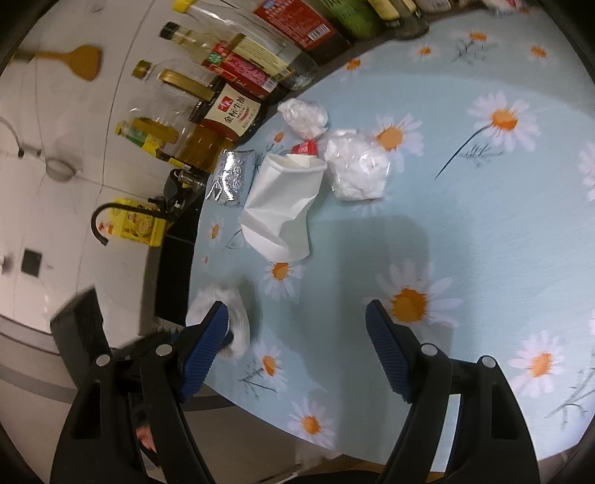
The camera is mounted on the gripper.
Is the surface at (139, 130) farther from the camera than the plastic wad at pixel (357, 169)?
yes
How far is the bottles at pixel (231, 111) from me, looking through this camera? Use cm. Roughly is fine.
32
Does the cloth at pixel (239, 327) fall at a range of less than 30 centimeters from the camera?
yes
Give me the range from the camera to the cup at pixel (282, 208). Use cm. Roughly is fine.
15
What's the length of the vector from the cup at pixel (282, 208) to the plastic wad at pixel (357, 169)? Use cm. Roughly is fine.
6
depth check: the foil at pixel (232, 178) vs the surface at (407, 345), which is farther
foil at pixel (232, 178)
